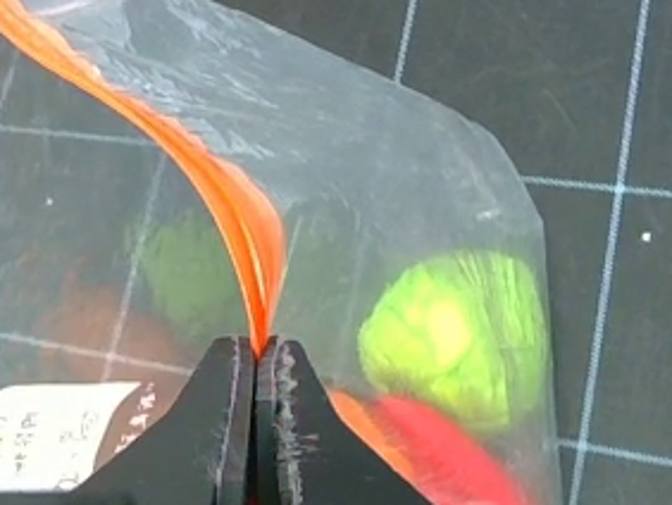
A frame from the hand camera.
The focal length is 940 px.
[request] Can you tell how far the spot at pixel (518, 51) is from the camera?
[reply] Around 17.0 in.
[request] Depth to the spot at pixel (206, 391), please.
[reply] Roughly 4.6 in from the viewpoint.
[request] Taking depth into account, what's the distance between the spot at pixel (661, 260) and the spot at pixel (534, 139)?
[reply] Roughly 3.0 in.
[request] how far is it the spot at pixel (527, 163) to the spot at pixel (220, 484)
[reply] The distance is about 13.5 in.
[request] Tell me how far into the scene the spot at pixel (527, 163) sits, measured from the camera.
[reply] Somewhere near 16.3 in.
